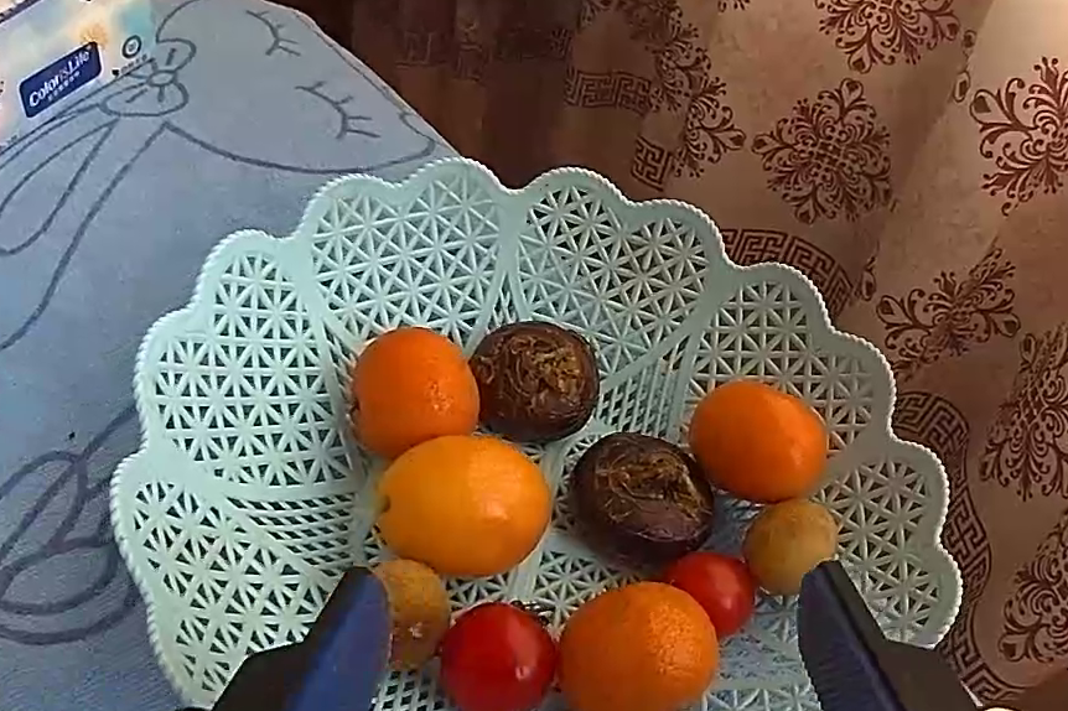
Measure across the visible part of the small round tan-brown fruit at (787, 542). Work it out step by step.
Physical size ≈ 2.6 cm
Opposite edges: (755, 574), (823, 508)
Size in pixels = √((823 − 755)² + (574 − 508)²) = 95 px
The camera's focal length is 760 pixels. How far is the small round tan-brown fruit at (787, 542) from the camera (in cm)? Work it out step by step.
Depth = focal length × physical size / size in pixels = 760 × 2.6 / 95 = 20.8 cm
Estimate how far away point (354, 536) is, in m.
0.202
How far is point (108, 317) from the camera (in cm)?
22.8
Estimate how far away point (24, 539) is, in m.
0.173
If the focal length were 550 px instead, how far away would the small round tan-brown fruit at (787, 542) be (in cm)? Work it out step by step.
Depth = focal length × physical size / size in pixels = 550 × 2.6 / 95 = 15.1 cm
